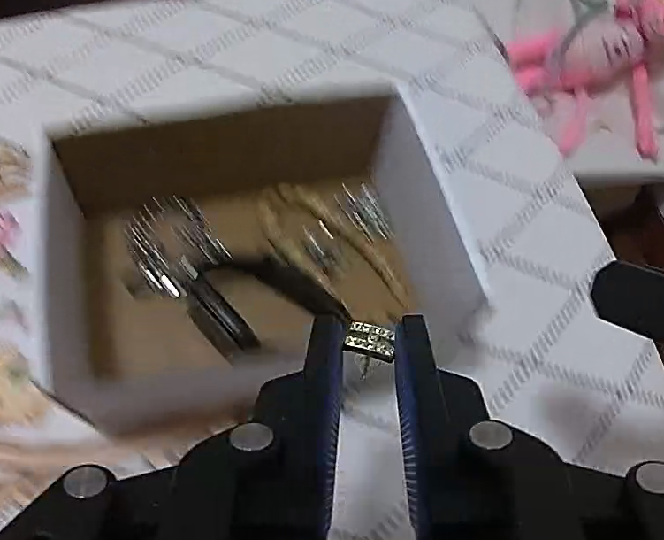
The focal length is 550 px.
<question>Quick one: depth of the pink plush toy at pixel [608, 49] in cm?</question>
<answer>67.7 cm</answer>
<question>What depth would a depth sensor at the camera report for the spot at [69, 435] in cm?</question>
<answer>22.7 cm</answer>
<question>When you look at this photo, can you tell me which of the two, the white patterned table at pixel [537, 226] or the spot at [344, 116], is positioned farther away from the camera that took it?</question>
<answer>the white patterned table at pixel [537, 226]</answer>
<question>Estimate depth: the white open box at pixel [431, 197]. Use cm.</question>
<answer>24.0 cm</answer>
<question>Which one's nearer, the spot at [168, 293] or the spot at [508, 22]?</question>
<answer>the spot at [168, 293]</answer>
<question>Estimate how far from the lens the spot at [606, 3] is. Use cm.</question>
<answer>69.0 cm</answer>
